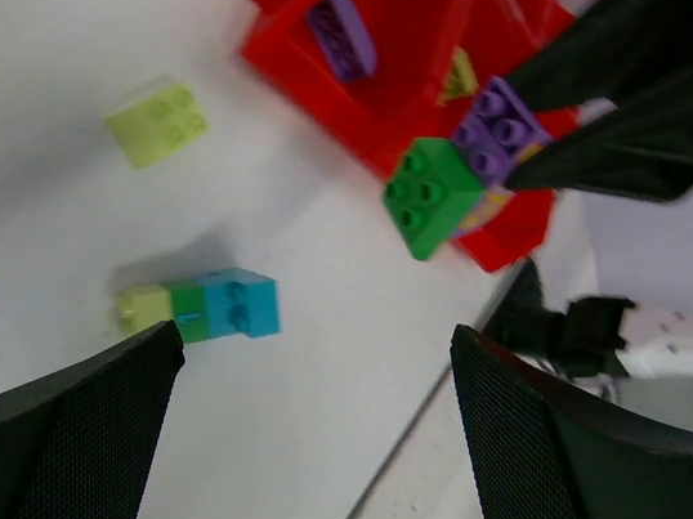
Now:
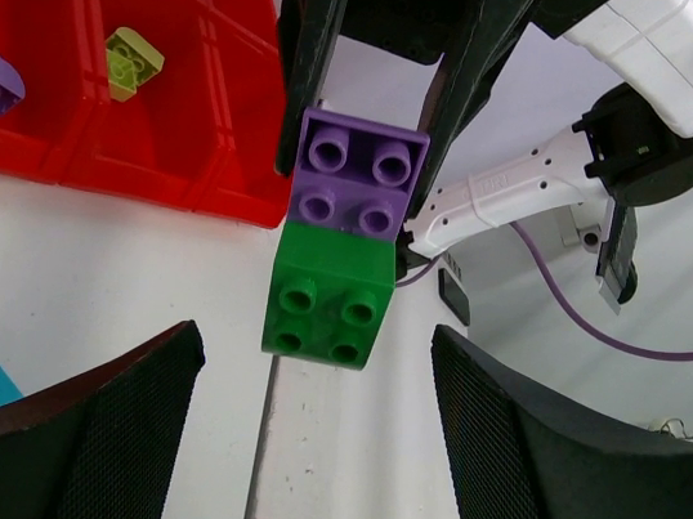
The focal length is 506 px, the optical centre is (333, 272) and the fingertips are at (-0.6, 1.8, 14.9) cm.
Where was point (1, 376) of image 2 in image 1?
[272, 293]
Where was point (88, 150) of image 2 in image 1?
[400, 140]
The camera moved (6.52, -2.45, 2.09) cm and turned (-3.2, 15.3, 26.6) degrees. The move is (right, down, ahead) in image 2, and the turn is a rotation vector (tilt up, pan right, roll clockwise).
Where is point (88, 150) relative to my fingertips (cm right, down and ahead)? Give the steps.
Same point in image 1: (400, 140)
Lens distortion: small
With the camera's turn undone = (400, 140) rotated by (3.2, -15.3, -26.6) degrees = (193, 123)
Shift in x = 193 − 88 = 105 px
Pixels from centre = 193 − 333 = -140 px
Depth = (focal length × move right − pixels from centre × move ahead) / shift = (506 × 6.52 − (-140) × 2.09) / 105 = (3299.12 − (-292.6)) / 105 = 3591.72 / 105 = 34.2 cm
Right of the camera ≈ -16.7 cm
Down from the camera ≈ -8.4 cm
Offset = (right, down, depth) − fingertips = (-16.7, -8.4, 34.2) − (-0.6, 1.8, 14.9) = (-16.1, -10.2, 19.3) cm
Would closing now pinch that exact spot? no
